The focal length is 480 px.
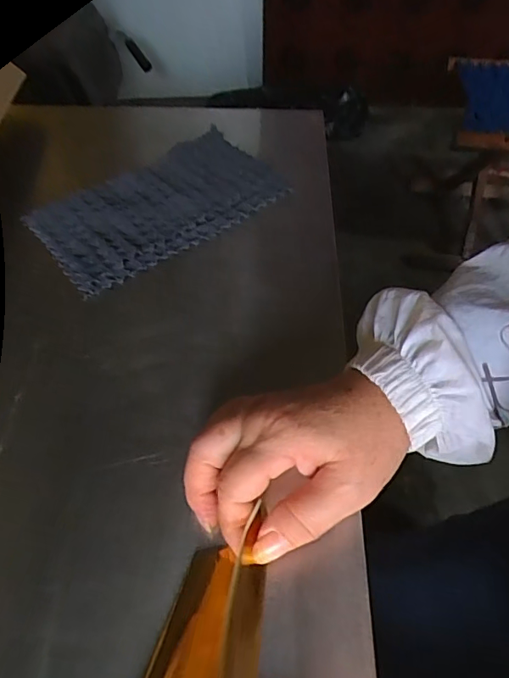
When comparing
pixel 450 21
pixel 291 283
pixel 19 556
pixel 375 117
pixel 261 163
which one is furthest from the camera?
pixel 375 117

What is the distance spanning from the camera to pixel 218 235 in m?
0.389

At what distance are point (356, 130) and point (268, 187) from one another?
0.724 meters

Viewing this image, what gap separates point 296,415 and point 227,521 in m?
0.063

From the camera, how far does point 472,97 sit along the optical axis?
2.286ft

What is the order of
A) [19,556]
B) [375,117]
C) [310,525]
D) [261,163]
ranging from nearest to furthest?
[310,525] < [19,556] < [261,163] < [375,117]

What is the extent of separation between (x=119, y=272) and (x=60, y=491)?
164 millimetres

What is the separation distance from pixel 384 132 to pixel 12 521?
103.4cm

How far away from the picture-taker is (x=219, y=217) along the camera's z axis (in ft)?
1.301

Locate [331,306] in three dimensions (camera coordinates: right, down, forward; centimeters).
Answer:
(5.8, -2.4, 36.1)

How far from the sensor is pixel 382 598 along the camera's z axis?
0.924 feet

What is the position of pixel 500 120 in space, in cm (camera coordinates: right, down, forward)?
(35.2, -31.2, 68.9)

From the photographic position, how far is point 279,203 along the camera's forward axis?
412 millimetres

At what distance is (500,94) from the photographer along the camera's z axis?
2.301 feet

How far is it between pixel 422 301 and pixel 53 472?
0.745 ft

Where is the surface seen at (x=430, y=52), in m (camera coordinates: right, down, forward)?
(0.361, -0.587, 0.989)

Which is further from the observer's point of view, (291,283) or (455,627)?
(291,283)

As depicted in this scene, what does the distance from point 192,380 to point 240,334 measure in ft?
0.167

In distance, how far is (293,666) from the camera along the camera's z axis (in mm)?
228

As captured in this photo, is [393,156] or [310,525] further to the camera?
[393,156]

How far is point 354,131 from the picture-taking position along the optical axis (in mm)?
1032

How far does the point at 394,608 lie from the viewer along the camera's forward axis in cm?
27.8

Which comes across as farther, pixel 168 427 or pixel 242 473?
pixel 168 427
